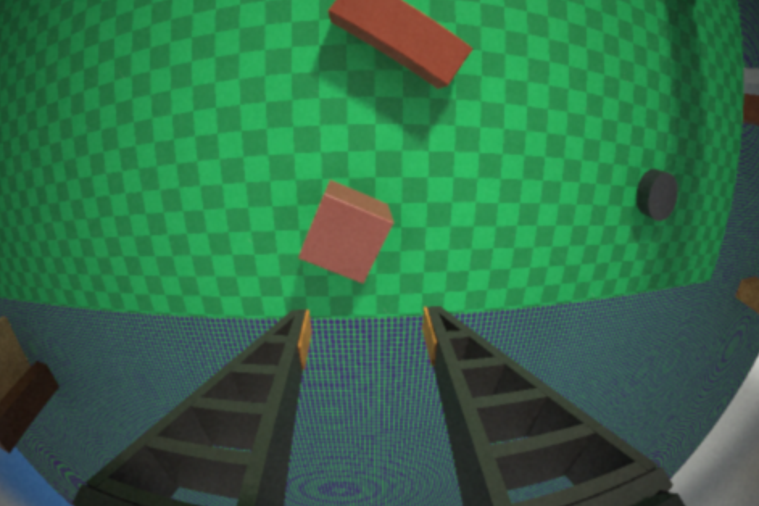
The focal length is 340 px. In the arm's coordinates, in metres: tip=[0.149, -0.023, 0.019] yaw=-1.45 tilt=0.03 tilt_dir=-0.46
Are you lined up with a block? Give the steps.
Block: at (347, 232)
Going straight down, the gripper lands at: (362, 237)
Gap right in the picture: about -0.008 m
Gap up in the picture: about 0.002 m
Picture right, in the arm's axes = (cos(yaw), sin(yaw)) = (cos(-1.45), sin(-1.45)) = (0.121, -0.993)
Picture up, in the arm's axes = (-sin(yaw), cos(yaw)) = (0.993, 0.121)
Move = gap right * picture right + gap up * picture up = -0.008 * (0.121, -0.993) + 0.002 * (0.993, 0.121) = (0.001, 0.008) m
New position = tip + move = (0.149, -0.023) + (0.001, 0.008) = (0.150, -0.015) m
Length of the move = sqrt(0.001^2 + 0.008^2) = 0.008 m
Lined up (within 0.02 m)? 0.008 < 0.02, so yes
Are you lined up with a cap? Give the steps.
Cap: at (656, 194)
Going straight down, the gripper lands at: (362, 237)
Gap right in the picture: about 0.240 m
Gap up in the picture: about 0.023 m
Picture right, in the arm's axes = (cos(yaw), sin(yaw)) = (cos(-1.45), sin(-1.45)) = (0.121, -0.993)
Picture up, in the arm's axes = (-sin(yaw), cos(yaw)) = (0.993, 0.121)
Move = gap right * picture right + gap up * picture up = 0.240 * (0.121, -0.993) + 0.023 * (0.993, 0.121) = (0.052, -0.236) m
New position = tip + move = (0.149, -0.023) + (0.052, -0.236) = (0.201, -0.259) m
Length of the move = sqrt(0.052^2 + (-0.236)^2) = 0.242 m
Lined up (within 0.02 m)? 0.242 >= 0.02, so no
